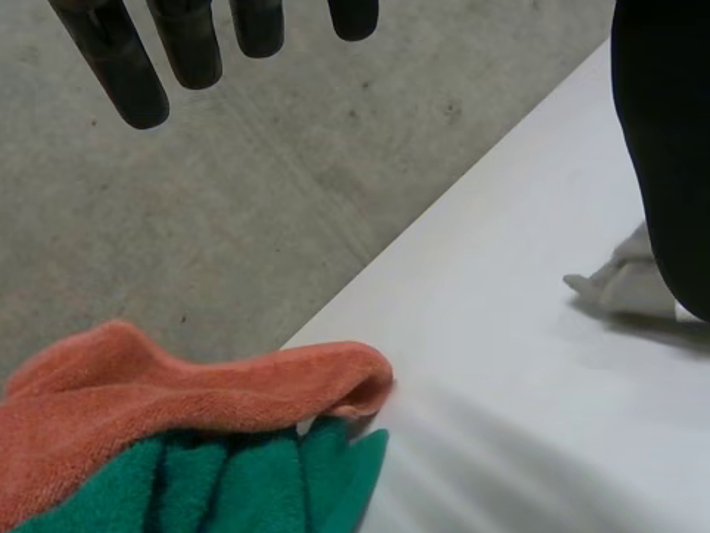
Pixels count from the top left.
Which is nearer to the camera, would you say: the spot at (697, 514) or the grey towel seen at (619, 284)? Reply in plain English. Between the spot at (697, 514) and the grey towel seen at (619, 284), the one more in the foreground is the spot at (697, 514).
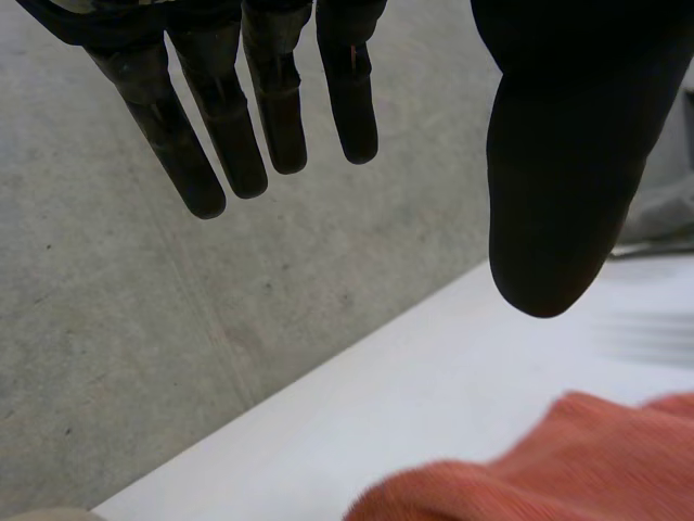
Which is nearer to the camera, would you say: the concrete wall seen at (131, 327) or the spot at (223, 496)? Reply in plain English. Between the concrete wall seen at (131, 327) and the spot at (223, 496), the one more in the foreground is the spot at (223, 496).
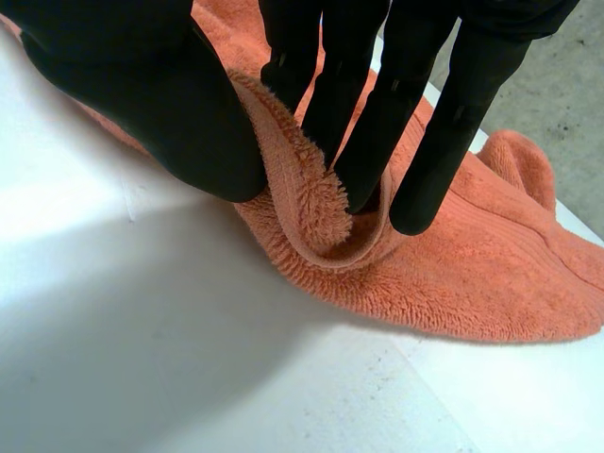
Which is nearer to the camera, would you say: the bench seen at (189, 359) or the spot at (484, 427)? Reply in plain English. Between the bench seen at (189, 359) and the spot at (484, 427), the one more in the foreground is the bench seen at (189, 359).
